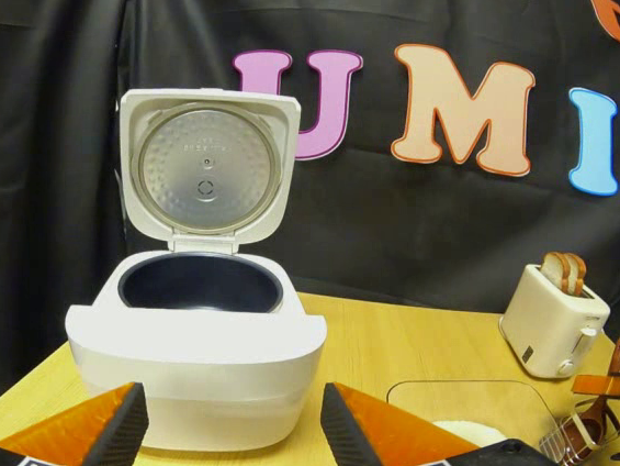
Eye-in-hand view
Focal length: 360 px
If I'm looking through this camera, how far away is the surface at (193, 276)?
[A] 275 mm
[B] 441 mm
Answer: [B] 441 mm
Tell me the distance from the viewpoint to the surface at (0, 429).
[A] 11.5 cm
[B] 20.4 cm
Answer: [B] 20.4 cm
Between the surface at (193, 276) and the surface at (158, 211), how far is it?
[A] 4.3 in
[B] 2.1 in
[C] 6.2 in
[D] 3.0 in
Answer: [A] 4.3 in
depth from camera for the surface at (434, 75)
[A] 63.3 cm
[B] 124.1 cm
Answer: [A] 63.3 cm
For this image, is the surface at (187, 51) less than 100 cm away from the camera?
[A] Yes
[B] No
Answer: [A] Yes
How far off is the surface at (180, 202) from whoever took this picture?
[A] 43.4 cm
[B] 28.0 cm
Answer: [A] 43.4 cm
